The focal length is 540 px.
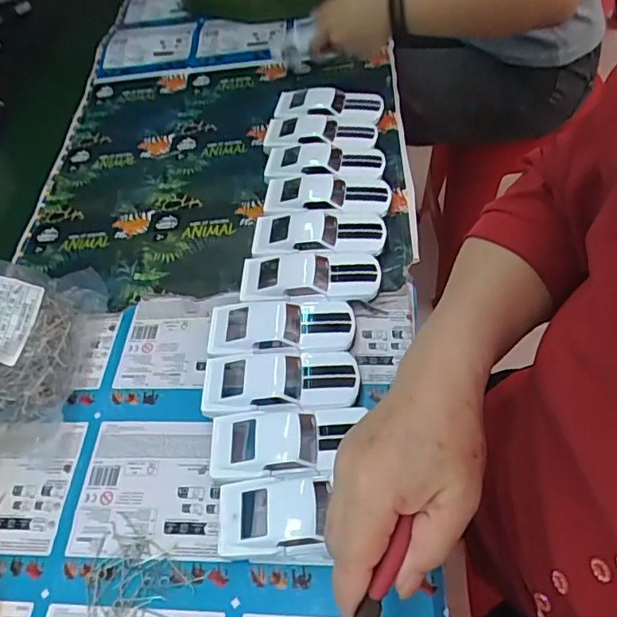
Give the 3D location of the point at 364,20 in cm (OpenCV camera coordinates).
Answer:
(6.5, -33.3, 62.7)

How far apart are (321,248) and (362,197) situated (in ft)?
0.24

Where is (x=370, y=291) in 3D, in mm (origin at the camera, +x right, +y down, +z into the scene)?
(55, -15, 483)

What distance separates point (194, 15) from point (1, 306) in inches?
22.99

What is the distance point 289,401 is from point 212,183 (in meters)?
0.30

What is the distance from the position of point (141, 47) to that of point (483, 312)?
2.339 feet

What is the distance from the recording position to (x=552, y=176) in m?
0.33

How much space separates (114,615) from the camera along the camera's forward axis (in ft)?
1.26

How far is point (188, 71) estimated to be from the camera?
0.76 metres

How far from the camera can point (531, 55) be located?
2.531 feet

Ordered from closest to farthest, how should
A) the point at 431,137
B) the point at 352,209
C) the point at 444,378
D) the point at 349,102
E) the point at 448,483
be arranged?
the point at 448,483 < the point at 444,378 < the point at 352,209 < the point at 349,102 < the point at 431,137

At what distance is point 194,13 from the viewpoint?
2.722 ft

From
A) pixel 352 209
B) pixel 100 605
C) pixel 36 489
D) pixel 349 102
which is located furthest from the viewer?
pixel 349 102

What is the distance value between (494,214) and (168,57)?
0.63m

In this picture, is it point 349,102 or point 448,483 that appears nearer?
point 448,483

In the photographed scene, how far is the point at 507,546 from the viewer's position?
41.2cm

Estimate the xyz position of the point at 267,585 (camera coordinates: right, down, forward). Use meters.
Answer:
(-0.029, 0.194, 0.381)

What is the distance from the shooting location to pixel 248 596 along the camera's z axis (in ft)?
1.24

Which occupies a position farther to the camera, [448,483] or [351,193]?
[351,193]

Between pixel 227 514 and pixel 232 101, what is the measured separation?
532mm

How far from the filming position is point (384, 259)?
519 millimetres

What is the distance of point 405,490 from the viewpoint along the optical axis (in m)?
0.26

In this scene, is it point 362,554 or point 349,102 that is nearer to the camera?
point 362,554
